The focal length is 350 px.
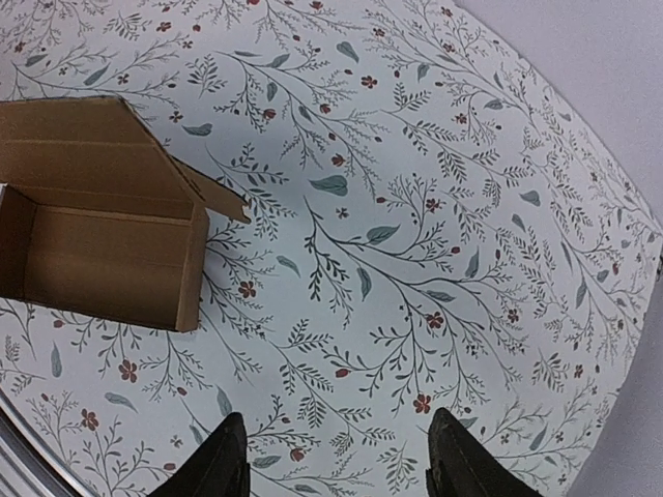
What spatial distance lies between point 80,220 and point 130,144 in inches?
6.91

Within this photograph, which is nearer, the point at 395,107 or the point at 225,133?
the point at 225,133

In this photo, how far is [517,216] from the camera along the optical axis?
340 mm

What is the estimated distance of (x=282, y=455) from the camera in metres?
0.253

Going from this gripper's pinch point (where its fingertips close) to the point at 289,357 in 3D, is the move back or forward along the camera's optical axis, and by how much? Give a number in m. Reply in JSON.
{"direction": "forward", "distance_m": 0.178}

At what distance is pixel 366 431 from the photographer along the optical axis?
270 mm

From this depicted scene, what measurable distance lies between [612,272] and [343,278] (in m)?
0.362

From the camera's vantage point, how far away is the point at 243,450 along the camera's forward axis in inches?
3.54

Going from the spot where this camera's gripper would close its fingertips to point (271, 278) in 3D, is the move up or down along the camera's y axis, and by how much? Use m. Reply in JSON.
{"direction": "up", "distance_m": 0.027}

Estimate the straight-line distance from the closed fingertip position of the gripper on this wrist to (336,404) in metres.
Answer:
0.193

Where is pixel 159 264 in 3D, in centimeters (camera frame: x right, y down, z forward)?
(-14.0, 1.5, 26.2)

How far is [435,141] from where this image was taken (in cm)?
33.6

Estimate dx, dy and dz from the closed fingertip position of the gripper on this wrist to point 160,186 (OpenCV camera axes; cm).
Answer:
(-10.6, -8.9, 10.2)

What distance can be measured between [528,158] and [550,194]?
0.049 m

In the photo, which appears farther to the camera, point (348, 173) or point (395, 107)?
point (395, 107)

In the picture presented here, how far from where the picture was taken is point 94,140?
0.131m

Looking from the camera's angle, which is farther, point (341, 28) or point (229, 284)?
point (341, 28)

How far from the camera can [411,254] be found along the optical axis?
307mm

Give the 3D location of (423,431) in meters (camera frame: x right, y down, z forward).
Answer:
(0.080, 0.164, 0.278)

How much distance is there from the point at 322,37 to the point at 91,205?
28.4 centimetres

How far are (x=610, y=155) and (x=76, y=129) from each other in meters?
0.604

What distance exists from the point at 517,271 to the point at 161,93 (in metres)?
0.395

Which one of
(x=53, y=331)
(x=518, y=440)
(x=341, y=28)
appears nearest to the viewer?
(x=53, y=331)

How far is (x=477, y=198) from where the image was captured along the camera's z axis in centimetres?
33.3

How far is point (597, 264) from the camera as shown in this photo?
0.355 meters

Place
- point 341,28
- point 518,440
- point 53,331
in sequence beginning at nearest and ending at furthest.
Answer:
1. point 53,331
2. point 518,440
3. point 341,28

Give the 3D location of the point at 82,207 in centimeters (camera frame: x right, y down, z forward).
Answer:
(-21.4, -3.3, 24.8)
